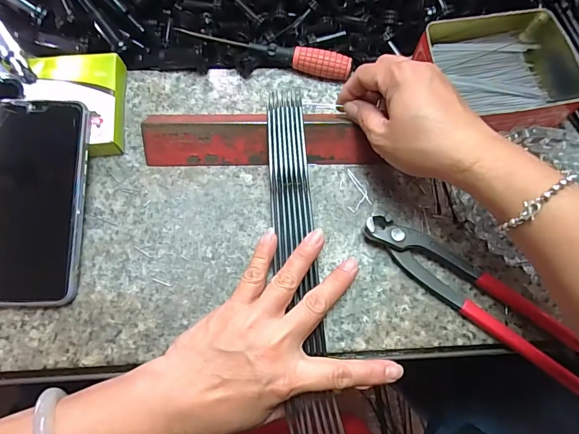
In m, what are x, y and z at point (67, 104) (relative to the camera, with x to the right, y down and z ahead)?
(-0.176, -0.089, 0.319)

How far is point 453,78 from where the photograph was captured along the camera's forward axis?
0.356m

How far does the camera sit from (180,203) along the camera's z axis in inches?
13.09

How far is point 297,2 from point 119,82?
0.185 metres

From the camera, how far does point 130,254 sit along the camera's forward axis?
12.44 inches

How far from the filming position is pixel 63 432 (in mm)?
227

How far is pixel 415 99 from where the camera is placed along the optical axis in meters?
0.263

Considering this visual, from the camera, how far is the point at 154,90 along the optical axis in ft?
1.213

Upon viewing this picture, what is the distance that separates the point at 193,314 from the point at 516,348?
24.1cm

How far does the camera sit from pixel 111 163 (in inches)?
13.49

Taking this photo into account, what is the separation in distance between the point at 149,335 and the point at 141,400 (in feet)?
0.191

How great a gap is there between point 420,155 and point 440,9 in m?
0.211

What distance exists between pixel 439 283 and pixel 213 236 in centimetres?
18.2

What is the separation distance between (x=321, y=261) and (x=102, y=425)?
0.180 m

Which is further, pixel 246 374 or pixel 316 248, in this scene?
pixel 316 248

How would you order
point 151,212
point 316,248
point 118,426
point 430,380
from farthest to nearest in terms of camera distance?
point 430,380
point 151,212
point 316,248
point 118,426

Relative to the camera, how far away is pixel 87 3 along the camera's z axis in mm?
363

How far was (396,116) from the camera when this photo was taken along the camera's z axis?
27.2 centimetres

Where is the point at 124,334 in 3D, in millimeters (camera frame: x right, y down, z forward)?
(-120, 86, 295)

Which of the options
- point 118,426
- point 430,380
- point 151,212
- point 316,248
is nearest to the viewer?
point 118,426

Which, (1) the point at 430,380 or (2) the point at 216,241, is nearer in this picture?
(2) the point at 216,241

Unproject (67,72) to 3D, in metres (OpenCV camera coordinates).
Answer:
(-0.190, -0.124, 0.347)
